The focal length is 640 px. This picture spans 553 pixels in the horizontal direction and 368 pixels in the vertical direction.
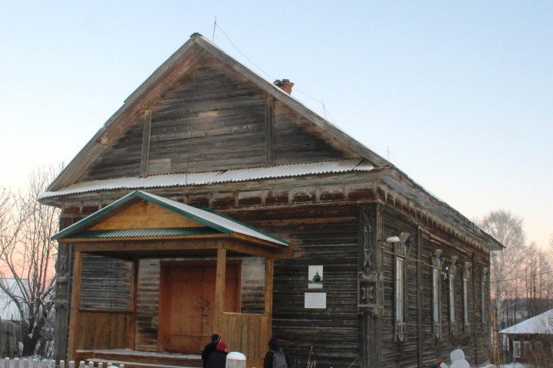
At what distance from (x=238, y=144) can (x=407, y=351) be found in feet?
20.4

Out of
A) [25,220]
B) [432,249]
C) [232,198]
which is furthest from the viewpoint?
[25,220]

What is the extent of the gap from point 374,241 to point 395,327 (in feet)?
8.04

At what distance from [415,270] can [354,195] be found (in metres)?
3.98

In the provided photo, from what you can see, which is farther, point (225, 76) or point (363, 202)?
point (225, 76)

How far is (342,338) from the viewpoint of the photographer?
41.5 feet

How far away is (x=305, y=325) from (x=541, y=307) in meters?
52.7

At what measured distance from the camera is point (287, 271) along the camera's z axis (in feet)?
44.0

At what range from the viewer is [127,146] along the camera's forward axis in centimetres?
1634

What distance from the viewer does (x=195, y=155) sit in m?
15.3

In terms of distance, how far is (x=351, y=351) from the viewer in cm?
1252

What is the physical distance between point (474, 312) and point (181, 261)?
12508mm

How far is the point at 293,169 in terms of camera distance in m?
13.6

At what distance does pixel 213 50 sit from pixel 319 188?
4.41m

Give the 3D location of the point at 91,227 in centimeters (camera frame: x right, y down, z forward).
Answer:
(-362, 85, 1256)

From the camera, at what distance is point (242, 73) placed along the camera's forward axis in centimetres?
1480

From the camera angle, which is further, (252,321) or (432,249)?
(432,249)

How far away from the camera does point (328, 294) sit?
1292cm

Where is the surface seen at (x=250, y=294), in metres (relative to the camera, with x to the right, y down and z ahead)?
(-0.55, 2.32, 13.40)

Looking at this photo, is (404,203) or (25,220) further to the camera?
(25,220)

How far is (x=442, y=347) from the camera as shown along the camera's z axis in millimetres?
17755

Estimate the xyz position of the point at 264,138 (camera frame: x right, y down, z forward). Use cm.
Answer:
(-26, -103, 1441)

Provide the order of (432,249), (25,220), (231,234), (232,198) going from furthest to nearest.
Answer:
1. (25,220)
2. (432,249)
3. (232,198)
4. (231,234)
